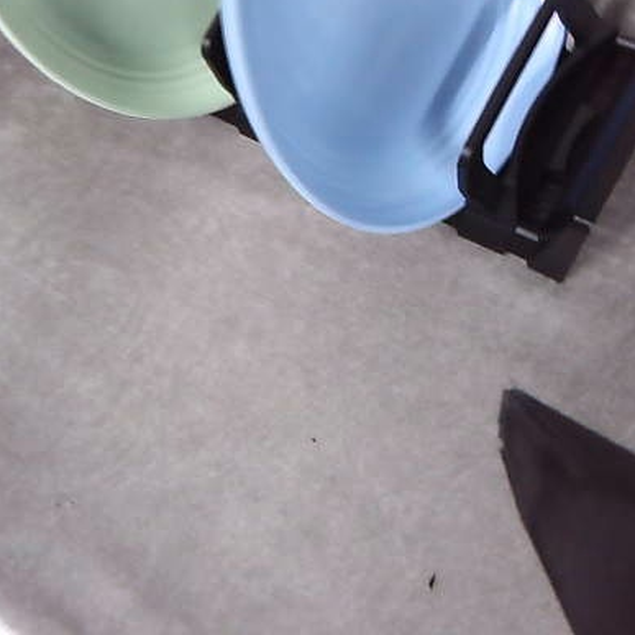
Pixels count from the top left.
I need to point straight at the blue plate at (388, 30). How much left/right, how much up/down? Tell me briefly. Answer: You'd go 6.4 cm to the right and 4.1 cm up.
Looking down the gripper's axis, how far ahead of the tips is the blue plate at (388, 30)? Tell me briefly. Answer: That'd be 21.8 cm.
